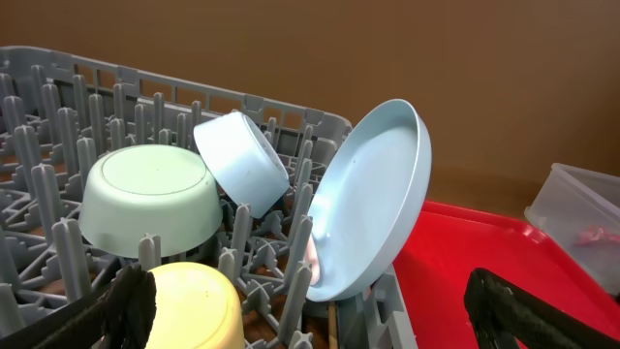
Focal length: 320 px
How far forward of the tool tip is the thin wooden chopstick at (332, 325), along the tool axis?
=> 4.2 inches ahead.
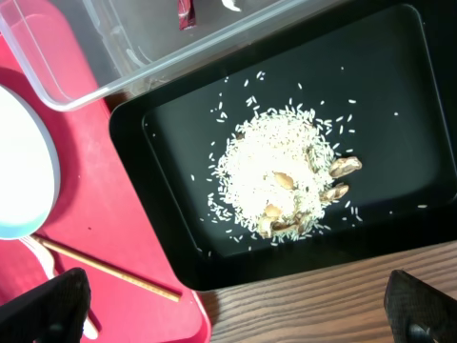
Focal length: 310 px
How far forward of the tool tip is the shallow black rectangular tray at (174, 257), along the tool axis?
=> 6.4 inches ahead.
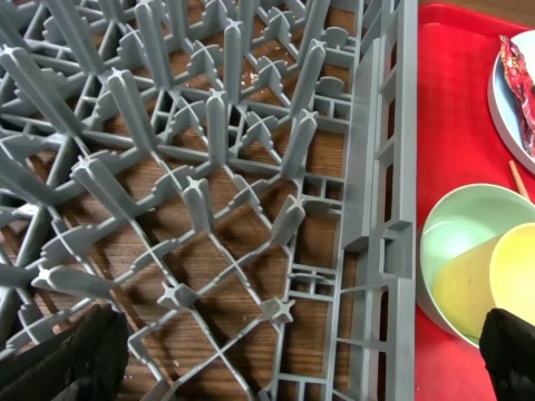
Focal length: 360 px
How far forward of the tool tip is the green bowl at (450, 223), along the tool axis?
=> 7.5 inches ahead.
